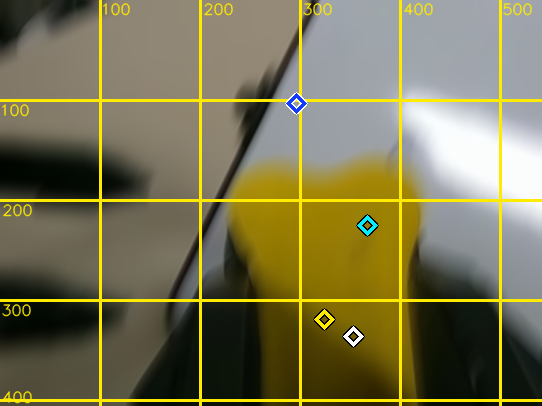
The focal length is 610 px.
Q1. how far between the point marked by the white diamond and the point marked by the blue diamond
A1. 19.2 centimeters.

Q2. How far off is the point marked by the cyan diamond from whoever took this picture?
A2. 9.7 centimeters.

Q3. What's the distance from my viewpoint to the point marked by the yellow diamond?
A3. 9.1 centimeters.

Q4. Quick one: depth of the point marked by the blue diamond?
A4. 27.0 centimeters.

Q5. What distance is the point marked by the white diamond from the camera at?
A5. 8.9 centimeters.

